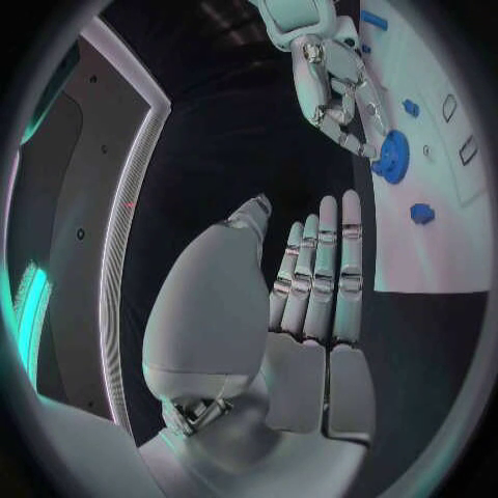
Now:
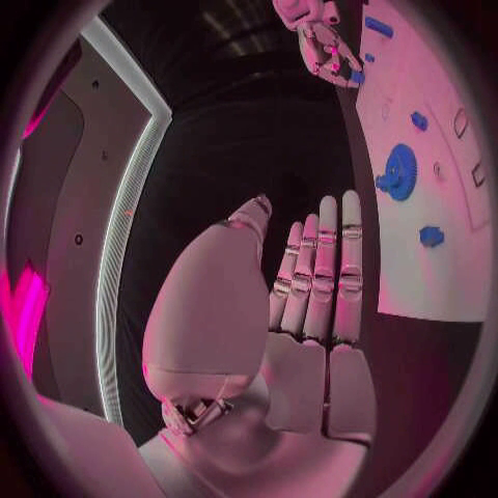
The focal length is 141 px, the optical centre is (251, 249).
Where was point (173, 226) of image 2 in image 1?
[174, 216]
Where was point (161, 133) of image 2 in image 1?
[160, 124]
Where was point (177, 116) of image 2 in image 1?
[177, 107]
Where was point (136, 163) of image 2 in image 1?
[136, 154]
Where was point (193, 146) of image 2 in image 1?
[193, 137]
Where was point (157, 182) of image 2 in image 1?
[157, 172]
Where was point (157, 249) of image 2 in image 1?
[158, 239]
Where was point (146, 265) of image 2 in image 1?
[148, 255]
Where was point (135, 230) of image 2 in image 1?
[136, 221]
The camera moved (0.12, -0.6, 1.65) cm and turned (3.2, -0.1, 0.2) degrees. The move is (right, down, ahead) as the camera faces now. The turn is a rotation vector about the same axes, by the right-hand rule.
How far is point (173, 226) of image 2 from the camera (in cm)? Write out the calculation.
Match in image 1: (174, 216)
Lens distortion: too large to triangulate
Depth by eye ~ 73.8 cm
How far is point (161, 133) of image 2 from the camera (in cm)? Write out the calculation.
Match in image 1: (160, 124)
Lens distortion: too large to triangulate
Depth by eye ~ 108.6 cm
